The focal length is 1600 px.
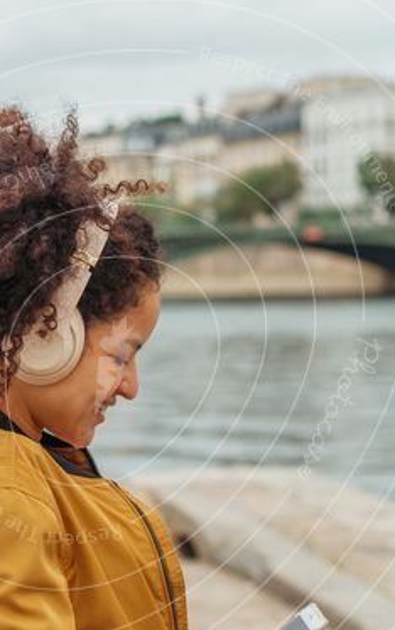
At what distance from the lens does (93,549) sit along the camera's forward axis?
1.90 m

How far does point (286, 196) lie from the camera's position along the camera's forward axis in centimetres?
797

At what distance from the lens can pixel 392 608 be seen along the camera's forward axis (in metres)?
6.76

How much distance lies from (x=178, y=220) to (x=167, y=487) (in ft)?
16.8

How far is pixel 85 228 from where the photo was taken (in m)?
1.94

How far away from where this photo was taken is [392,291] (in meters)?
33.5

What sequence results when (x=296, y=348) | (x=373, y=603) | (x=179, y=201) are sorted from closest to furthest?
1. (x=179, y=201)
2. (x=373, y=603)
3. (x=296, y=348)

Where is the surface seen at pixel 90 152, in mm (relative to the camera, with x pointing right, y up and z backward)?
(-140, 210, -2096)

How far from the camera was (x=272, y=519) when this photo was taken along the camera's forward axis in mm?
9388

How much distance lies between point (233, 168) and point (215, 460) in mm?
13621

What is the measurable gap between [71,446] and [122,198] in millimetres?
323

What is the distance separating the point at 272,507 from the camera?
31.7ft

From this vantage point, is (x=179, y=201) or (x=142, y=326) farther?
(x=179, y=201)

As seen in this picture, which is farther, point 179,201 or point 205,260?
point 205,260

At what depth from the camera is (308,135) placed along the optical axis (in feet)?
17.4

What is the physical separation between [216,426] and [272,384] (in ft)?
30.0

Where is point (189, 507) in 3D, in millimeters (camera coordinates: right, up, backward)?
(-43, -1134, -9421)

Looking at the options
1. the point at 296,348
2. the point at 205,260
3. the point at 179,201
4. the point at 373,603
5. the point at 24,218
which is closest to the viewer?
the point at 24,218

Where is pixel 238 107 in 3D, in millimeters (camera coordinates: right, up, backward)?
(138, 697, -5461)

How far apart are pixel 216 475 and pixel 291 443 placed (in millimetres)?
9759

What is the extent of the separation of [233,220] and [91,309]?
453 centimetres

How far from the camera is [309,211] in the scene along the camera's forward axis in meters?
13.4

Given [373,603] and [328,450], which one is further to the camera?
[328,450]
